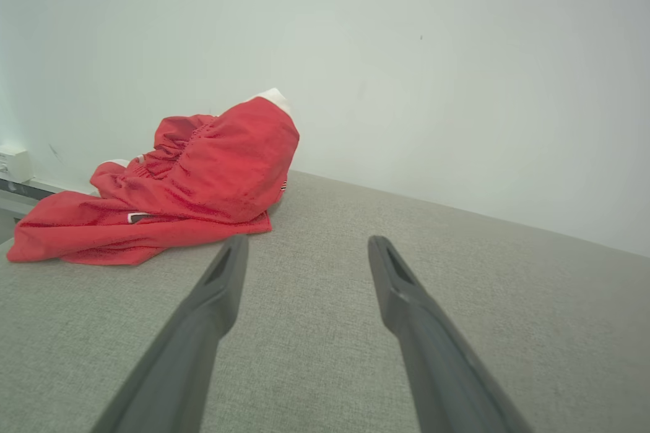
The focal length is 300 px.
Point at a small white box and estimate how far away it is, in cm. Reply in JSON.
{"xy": [10, 162], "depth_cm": 79.6}
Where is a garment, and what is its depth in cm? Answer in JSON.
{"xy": [177, 186], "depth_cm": 28.6}
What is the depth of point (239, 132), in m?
0.283
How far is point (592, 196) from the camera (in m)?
0.614
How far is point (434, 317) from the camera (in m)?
0.073
